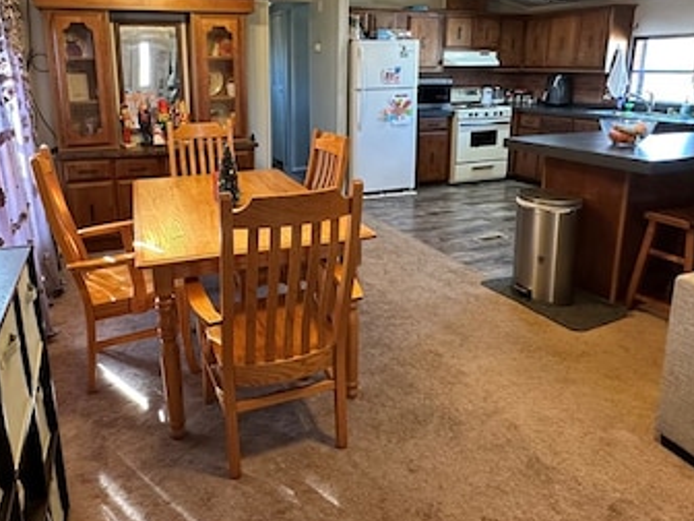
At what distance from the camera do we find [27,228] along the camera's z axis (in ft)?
9.16

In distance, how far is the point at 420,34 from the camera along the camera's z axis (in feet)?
19.3

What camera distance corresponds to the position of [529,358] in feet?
8.99

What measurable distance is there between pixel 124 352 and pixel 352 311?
1.29 metres

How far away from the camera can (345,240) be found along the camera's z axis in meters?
1.78

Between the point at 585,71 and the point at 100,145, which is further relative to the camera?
the point at 585,71

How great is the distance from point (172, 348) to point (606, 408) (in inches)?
69.7

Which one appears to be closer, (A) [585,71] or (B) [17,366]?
(B) [17,366]

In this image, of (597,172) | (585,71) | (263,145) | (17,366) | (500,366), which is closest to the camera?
(17,366)

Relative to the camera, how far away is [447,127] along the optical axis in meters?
5.94

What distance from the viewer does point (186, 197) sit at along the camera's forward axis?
2.49 metres

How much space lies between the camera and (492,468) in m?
2.05

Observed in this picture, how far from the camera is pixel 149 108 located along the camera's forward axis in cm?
379

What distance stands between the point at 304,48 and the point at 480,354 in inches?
183

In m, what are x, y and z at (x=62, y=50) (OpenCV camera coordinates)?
(-1.98, -1.46, 3.36)

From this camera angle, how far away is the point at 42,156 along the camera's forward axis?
6.61 feet

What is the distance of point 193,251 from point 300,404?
874 millimetres

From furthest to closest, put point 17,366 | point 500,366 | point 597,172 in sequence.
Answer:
point 597,172 → point 500,366 → point 17,366

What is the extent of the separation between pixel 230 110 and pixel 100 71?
103 centimetres

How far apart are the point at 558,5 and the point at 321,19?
2.85 metres

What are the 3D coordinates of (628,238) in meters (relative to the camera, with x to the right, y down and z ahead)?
(1.61, -0.16, 3.24)

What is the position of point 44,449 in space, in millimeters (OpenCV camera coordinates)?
(-813, 491, 1429)

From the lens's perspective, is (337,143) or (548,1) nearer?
(337,143)
